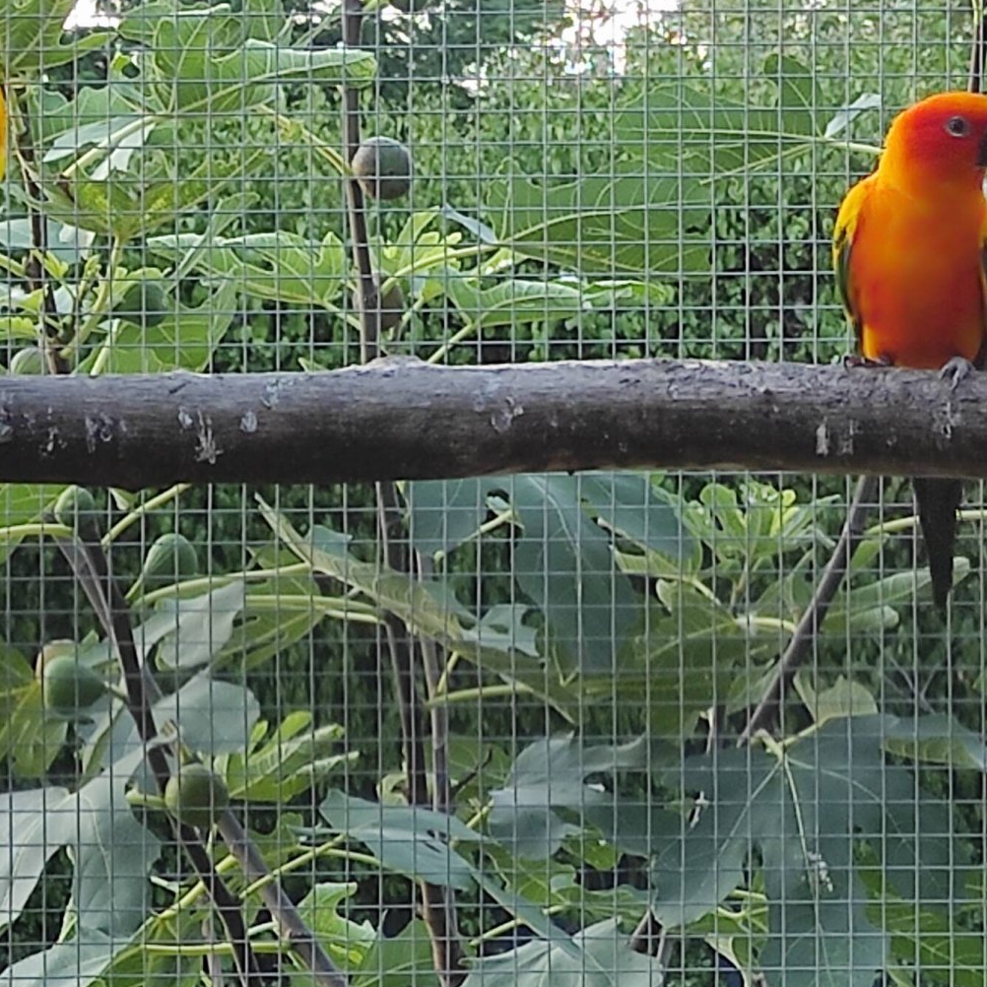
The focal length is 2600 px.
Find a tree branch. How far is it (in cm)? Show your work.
Location: (815, 610)
Edges: (749, 741), (874, 477)
Apparent size = √((874 − 749)² + (741 − 477)²) = 292 px
Actual size ≈ 17.5 cm
Depth = focal length × actual size / apparent size = 2600 × 17.5 / 292 = 155.8 cm
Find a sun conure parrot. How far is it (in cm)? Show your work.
Location: (927, 267)
Edges: (931, 97), (935, 596)
Apparent size = √((935 − 931)² + (596 − 97)²) = 499 px
Actual size ≈ 28.9 cm
Depth = focal length × actual size / apparent size = 2600 × 28.9 / 499 = 150.6 cm
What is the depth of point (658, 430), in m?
1.176
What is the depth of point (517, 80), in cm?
156.7
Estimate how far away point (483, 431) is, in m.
1.167
